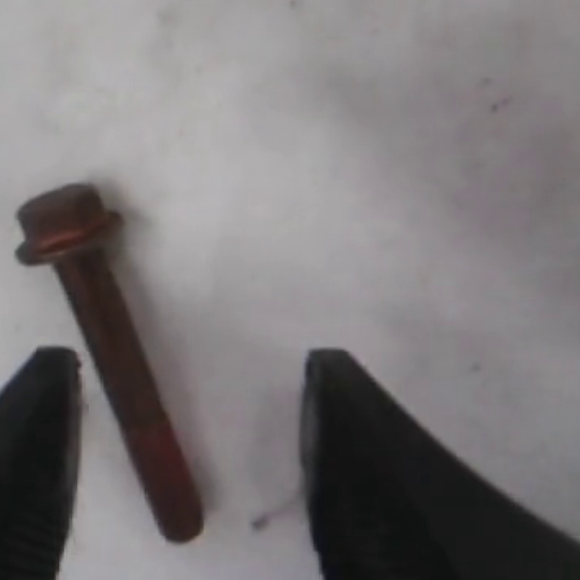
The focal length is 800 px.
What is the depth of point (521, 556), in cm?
6.9
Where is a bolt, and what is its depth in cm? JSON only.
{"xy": [68, 224], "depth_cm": 14.3}
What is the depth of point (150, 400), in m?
0.154
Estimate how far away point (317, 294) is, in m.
0.154
